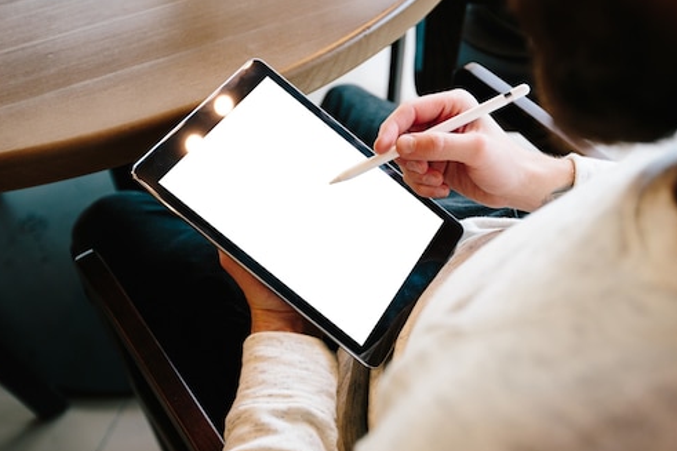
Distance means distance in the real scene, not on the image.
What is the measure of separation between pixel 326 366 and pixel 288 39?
328 mm

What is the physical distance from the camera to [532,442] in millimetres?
239

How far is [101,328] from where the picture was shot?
3.73 ft

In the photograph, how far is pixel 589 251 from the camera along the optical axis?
0.25 m

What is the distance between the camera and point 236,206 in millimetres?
522

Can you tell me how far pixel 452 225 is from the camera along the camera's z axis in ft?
1.94

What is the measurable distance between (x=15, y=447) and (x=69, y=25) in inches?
31.1

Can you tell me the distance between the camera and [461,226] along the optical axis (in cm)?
59

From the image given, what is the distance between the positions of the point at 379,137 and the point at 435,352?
0.32m

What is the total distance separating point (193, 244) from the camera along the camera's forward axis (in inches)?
27.2

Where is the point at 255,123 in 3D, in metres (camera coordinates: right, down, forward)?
(-0.08, -0.10, 0.54)

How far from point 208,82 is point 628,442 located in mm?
451

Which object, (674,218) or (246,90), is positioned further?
(246,90)

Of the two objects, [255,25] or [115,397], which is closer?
[255,25]

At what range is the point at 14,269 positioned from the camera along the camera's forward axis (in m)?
1.21

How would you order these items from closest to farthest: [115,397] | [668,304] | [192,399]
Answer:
1. [668,304]
2. [192,399]
3. [115,397]

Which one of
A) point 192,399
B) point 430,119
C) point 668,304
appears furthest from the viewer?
point 430,119

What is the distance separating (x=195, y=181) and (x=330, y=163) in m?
0.14

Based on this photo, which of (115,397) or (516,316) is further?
(115,397)

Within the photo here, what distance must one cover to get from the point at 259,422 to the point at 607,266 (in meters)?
0.32

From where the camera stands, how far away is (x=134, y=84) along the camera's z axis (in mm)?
529

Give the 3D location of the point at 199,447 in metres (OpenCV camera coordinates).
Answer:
(-0.12, 0.19, 0.48)

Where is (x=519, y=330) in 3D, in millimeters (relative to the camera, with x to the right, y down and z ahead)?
(84, 49, 253)
